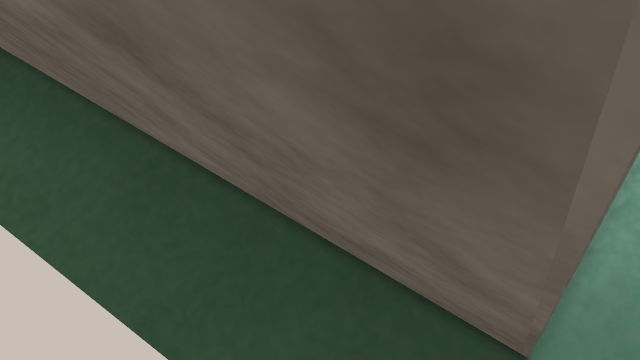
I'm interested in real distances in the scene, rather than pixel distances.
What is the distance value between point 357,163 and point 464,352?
1193 millimetres

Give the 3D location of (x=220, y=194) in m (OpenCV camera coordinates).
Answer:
(-0.351, 0.051, 2.092)

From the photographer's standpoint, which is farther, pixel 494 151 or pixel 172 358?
pixel 172 358

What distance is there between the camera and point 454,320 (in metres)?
1.726

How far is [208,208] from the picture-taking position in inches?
82.16

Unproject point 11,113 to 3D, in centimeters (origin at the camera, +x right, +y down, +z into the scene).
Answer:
(-130.8, -28.2, 251.7)

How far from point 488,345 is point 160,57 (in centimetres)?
129.5

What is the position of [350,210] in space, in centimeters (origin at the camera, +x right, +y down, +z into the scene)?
(5.3, 5.3, 103.8)

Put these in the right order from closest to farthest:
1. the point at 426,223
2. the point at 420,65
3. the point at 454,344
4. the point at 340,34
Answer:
the point at 420,65 → the point at 340,34 → the point at 426,223 → the point at 454,344

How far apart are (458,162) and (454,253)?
396mm

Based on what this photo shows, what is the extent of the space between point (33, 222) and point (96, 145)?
0.377 meters

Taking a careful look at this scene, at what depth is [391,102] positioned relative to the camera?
43.3 centimetres

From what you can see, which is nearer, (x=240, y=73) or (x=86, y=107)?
(x=240, y=73)

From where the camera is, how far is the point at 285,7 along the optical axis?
1.266 ft

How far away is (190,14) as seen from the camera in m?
0.522

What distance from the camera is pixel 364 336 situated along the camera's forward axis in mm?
1783

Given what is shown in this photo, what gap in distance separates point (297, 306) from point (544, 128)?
63.51 inches

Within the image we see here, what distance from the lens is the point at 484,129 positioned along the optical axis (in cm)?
38.0

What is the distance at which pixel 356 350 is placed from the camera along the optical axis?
177.6cm

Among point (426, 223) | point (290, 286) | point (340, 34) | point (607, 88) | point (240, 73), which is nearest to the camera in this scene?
point (607, 88)

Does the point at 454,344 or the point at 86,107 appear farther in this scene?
the point at 86,107

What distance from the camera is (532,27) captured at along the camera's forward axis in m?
0.252

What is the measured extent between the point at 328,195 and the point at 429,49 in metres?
0.711
